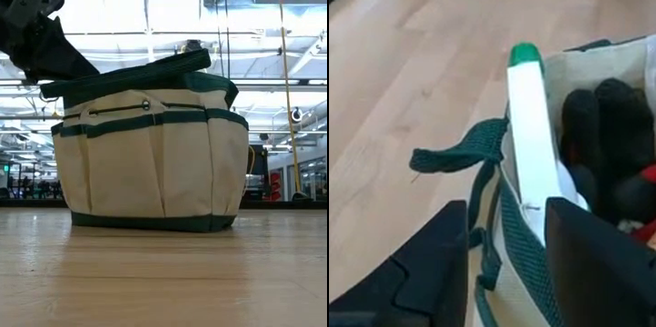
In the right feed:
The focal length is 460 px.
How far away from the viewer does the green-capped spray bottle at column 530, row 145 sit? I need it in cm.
Close to 16.4cm.
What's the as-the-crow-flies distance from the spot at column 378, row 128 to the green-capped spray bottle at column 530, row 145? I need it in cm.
The distance is about 26.7cm.
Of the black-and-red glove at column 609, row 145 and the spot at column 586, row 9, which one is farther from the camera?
The spot at column 586, row 9, it's more distant.
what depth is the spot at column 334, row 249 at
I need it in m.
I'd estimate 0.318m.
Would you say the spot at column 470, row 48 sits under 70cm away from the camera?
yes
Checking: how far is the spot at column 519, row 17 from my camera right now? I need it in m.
That's 0.524m.
